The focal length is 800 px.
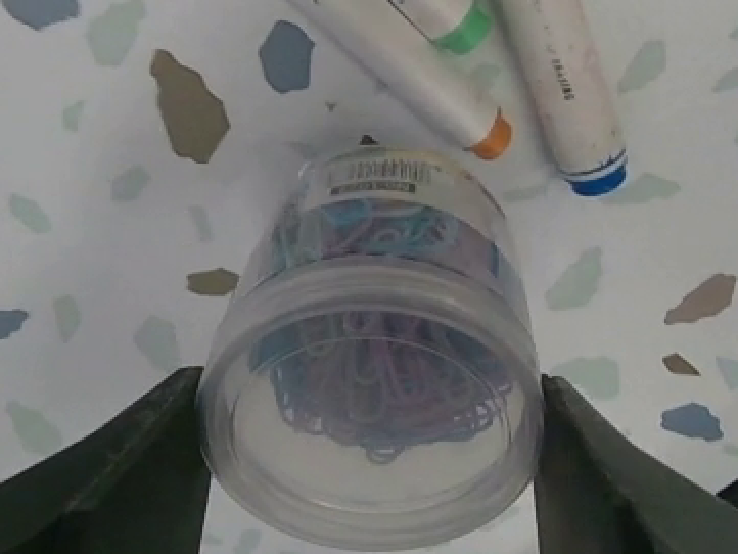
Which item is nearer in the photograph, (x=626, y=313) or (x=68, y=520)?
(x=68, y=520)

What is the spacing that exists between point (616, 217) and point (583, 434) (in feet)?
0.33

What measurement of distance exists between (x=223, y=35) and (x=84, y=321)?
86mm

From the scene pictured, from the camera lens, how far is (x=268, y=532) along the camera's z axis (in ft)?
0.83

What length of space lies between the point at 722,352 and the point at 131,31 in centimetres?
17.2

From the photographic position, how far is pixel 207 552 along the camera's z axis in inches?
10.23

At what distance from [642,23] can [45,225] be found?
0.15 metres

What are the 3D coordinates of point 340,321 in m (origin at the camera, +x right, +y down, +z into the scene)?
(-0.004, 0.007, 0.128)

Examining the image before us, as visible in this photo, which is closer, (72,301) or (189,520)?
(189,520)

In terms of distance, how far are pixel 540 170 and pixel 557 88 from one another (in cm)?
2.9

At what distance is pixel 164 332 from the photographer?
213 millimetres

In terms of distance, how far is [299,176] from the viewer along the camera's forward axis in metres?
0.19

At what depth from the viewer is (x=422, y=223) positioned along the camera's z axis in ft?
0.47

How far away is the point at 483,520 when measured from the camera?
139 millimetres

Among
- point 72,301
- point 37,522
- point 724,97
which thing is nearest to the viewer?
point 37,522

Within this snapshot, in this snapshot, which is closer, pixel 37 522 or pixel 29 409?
pixel 37 522

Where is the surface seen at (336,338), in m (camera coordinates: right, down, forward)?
(-0.005, 0.010, 0.130)

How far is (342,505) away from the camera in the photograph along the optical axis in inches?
5.58

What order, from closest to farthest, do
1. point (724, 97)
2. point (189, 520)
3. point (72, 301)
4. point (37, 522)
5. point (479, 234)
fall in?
point (37, 522) < point (189, 520) < point (479, 234) < point (724, 97) < point (72, 301)

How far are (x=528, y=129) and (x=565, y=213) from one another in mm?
25

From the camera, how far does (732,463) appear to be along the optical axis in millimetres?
240

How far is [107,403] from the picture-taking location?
226mm

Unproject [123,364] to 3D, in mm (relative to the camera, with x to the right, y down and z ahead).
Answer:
(-66, 23, 219)
